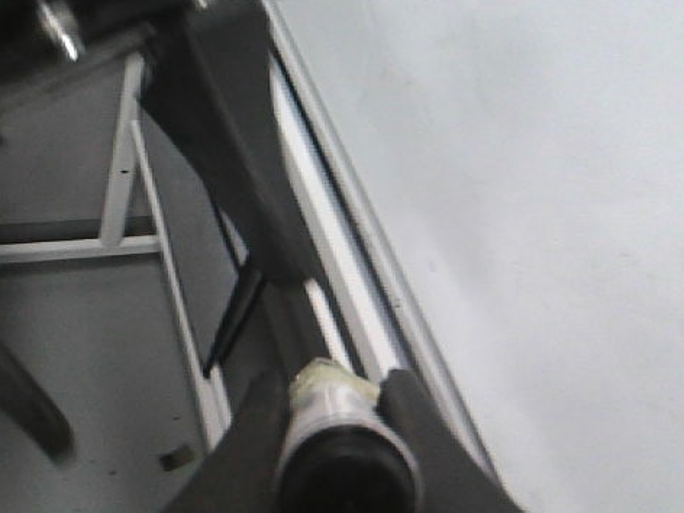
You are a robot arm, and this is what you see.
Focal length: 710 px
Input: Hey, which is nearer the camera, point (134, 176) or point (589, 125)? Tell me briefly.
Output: Of the two, point (134, 176) and point (589, 125), the one nearest the camera is point (589, 125).
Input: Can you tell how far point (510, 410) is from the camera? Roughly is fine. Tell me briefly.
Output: From the lens, point (510, 410) is about 35 cm away.
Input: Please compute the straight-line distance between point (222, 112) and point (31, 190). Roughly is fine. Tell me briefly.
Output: Point (222, 112) and point (31, 190) are 106 cm apart.
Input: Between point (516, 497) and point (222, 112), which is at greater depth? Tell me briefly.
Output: Of point (516, 497) and point (222, 112), the more remote from the camera is point (516, 497).
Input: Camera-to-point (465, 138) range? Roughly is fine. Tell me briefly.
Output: Point (465, 138) lies at roughly 35 cm from the camera.
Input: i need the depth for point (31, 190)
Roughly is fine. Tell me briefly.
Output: Looking through the camera, point (31, 190) is about 113 cm away.
